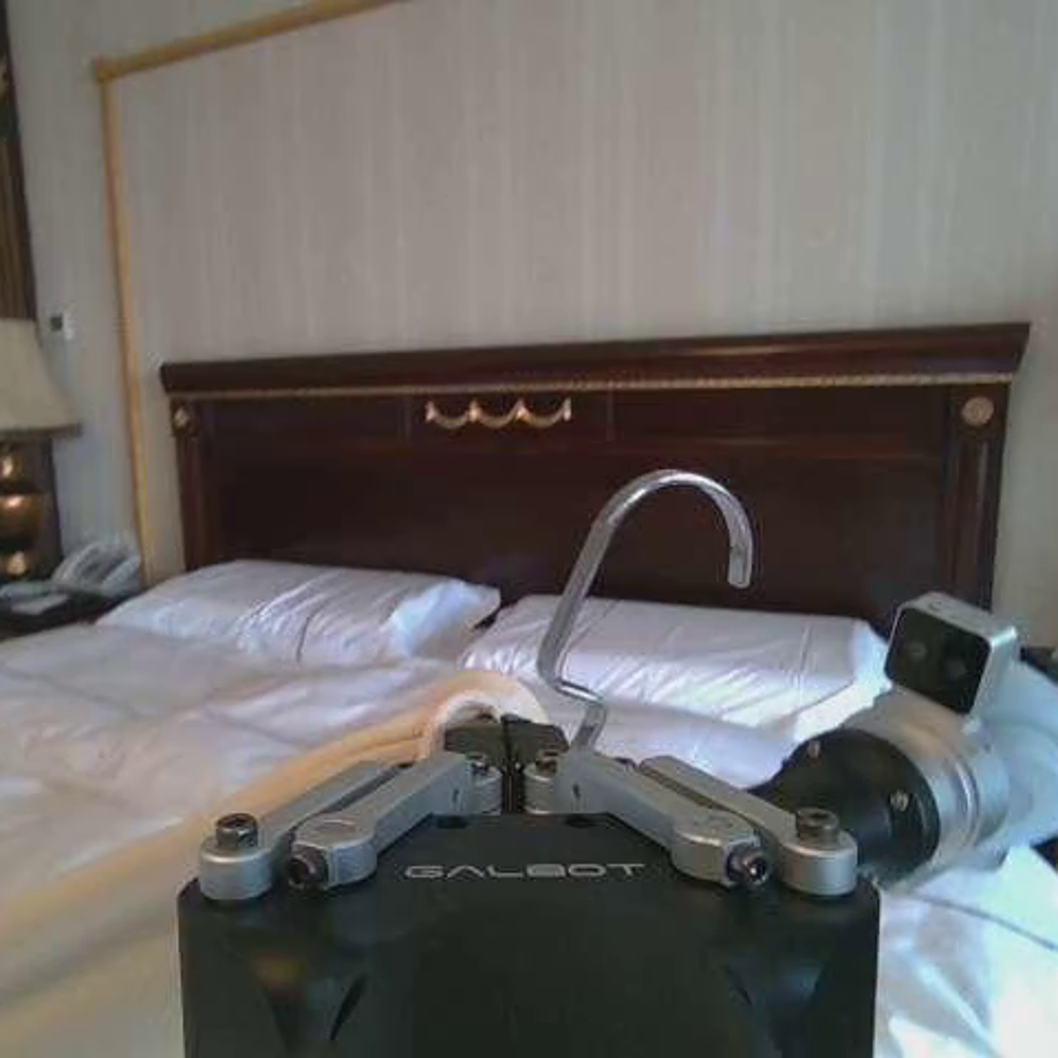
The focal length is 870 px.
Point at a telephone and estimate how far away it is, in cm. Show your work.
Pixel: (102, 567)
Opposite edges: (60, 566), (139, 566)
Size in the image = 139 - 60 = 79 px
Real size ≈ 21.0 cm
Depth = focal length · real size / size in the image = 870 · 21.0 / 79 = 231.3 cm
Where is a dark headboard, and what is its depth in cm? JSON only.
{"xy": [856, 441], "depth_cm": 158.2}
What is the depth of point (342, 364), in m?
2.056
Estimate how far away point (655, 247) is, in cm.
173.4
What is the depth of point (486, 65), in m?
1.827
